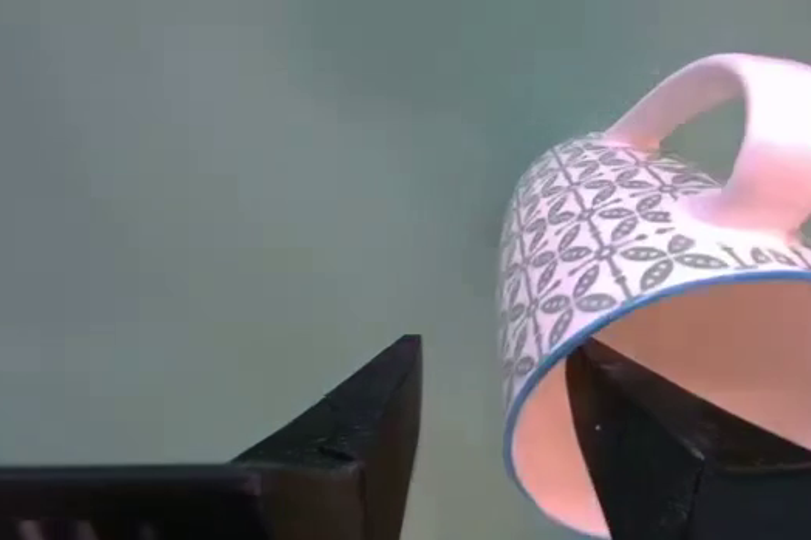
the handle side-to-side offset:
4 cm to the right
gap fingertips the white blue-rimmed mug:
4 cm
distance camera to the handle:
8 cm
